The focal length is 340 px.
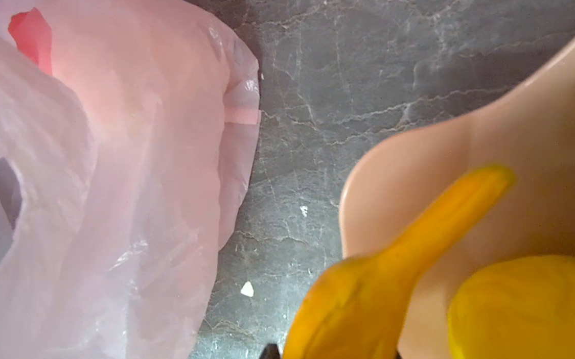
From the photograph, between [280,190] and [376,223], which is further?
[280,190]

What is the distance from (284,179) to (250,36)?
8.6 centimetres

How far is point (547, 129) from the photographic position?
10.8 centimetres

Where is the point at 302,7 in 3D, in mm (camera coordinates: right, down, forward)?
(9, -94, 199)

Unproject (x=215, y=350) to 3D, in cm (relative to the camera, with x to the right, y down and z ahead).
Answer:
(-4.4, 10.0, 22.6)

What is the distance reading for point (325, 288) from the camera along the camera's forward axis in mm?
74

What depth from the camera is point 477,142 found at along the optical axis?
0.115 metres

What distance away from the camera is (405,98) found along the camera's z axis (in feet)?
0.566

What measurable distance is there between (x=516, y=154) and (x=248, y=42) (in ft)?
0.531

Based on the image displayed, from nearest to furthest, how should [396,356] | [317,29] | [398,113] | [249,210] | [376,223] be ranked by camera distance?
[396,356], [376,223], [398,113], [317,29], [249,210]

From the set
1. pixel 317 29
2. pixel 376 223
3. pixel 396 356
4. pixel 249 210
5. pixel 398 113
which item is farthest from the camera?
pixel 249 210

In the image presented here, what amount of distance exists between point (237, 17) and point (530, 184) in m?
0.185

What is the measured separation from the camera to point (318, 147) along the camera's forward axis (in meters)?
0.194

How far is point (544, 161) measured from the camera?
11.3 centimetres

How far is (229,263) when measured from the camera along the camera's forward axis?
0.726 ft

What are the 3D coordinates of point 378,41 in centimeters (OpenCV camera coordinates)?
(4.9, -6.9, 17.9)

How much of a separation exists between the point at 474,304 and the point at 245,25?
0.189m

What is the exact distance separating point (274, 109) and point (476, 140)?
4.77 inches

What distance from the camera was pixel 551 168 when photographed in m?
0.114

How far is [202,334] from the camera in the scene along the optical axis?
0.230 meters

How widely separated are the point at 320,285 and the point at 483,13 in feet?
0.501

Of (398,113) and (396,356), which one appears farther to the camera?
(398,113)
